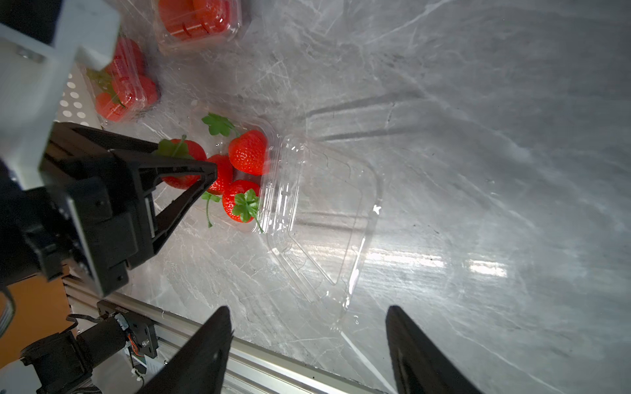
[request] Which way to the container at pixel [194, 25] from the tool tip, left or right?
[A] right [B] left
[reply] B
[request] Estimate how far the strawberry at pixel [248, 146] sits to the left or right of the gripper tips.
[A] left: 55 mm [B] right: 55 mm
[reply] A
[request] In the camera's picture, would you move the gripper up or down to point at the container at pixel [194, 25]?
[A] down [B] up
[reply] B
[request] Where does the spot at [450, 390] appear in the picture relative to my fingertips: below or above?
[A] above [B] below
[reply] B
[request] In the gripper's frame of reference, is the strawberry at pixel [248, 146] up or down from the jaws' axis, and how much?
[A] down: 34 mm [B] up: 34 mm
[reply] B
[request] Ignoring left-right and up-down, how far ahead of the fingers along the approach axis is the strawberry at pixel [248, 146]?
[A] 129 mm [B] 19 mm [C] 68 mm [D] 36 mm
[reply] A
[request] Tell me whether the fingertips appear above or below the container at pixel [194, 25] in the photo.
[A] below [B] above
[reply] A
